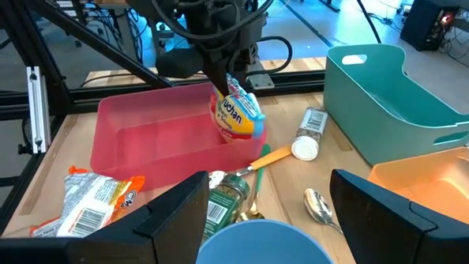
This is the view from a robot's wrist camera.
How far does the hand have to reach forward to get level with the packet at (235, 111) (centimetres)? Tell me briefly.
Something like 29 centimetres.
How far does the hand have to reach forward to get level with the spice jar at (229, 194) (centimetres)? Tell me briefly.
Something like 20 centimetres.
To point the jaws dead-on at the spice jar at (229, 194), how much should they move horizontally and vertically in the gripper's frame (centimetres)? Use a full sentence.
It's 4 centimetres left and 13 centimetres down in the gripper's frame.
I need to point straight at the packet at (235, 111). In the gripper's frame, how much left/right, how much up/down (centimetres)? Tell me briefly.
Go 4 centimetres left and 4 centimetres down.
